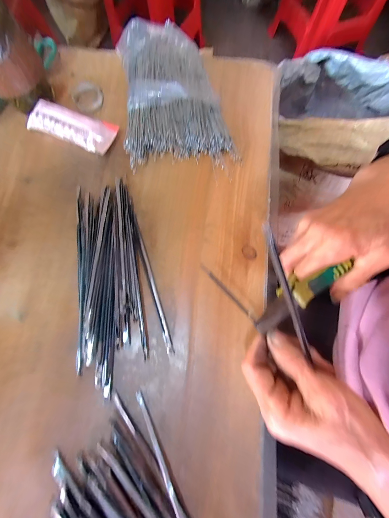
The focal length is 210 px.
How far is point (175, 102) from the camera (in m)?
0.29
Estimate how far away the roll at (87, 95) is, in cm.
33.1
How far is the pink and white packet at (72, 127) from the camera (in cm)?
30.4
